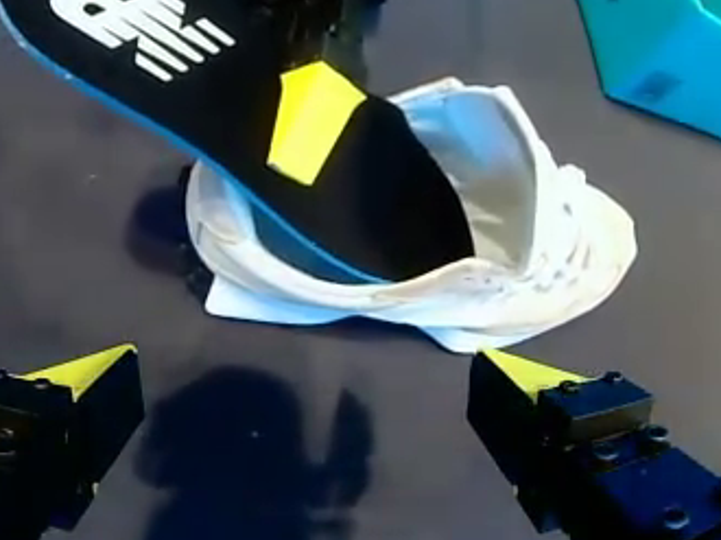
### Which is the closer of the two, the spot at pixel 140,51 or the spot at pixel 230,398?
[A] the spot at pixel 230,398 [B] the spot at pixel 140,51
[B] the spot at pixel 140,51

### hey which is further back, the spot at pixel 501,47 or the spot at pixel 615,217
[A] the spot at pixel 615,217 [B] the spot at pixel 501,47
[B] the spot at pixel 501,47

### Distance of the spot at pixel 636,405 from the lens?
[A] 7.3 cm [B] 4.2 cm [C] 2.4 cm [D] 1.4 cm
[A] 7.3 cm

### Depth to the spot at pixel 468,311, please.
[A] 12.0 cm [B] 6.2 cm [C] 45.9 cm [D] 23.5 cm
[D] 23.5 cm

### What distance separates the spot at pixel 77,392 from the camera?
[A] 4.2 cm [B] 7.4 cm
[B] 7.4 cm

